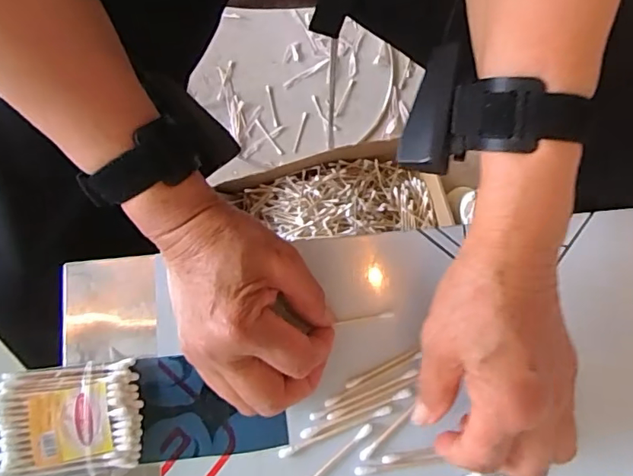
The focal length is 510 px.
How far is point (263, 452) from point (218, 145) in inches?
7.59

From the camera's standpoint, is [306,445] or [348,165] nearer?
[306,445]

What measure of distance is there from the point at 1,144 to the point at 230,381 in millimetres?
212

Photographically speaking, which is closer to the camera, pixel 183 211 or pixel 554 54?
pixel 554 54

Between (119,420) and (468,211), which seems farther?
(468,211)

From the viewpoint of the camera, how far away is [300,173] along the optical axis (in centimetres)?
76.4

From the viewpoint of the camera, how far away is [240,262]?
27.5cm

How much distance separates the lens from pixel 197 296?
0.280m

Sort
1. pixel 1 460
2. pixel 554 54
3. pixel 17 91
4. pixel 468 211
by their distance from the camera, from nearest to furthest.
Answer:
pixel 554 54, pixel 17 91, pixel 1 460, pixel 468 211

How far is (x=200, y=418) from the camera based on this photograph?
322 mm

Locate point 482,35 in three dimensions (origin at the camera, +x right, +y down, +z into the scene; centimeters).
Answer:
(8.5, -10.3, 25.3)

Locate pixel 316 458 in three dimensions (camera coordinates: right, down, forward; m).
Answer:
(0.000, 0.131, 0.315)

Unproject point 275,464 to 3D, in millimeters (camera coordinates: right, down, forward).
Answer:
(-24, 135, 316)

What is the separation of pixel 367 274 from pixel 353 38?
1.996ft

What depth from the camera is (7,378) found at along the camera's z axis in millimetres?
315

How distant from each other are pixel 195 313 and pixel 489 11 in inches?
8.50

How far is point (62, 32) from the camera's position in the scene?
0.237 m

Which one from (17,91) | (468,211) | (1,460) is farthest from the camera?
(468,211)

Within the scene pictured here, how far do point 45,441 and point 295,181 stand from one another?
1.686 ft

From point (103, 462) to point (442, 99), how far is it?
11.18 inches

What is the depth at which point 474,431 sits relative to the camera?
254 millimetres

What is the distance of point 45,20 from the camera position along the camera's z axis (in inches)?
9.11

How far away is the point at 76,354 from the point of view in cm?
32.6
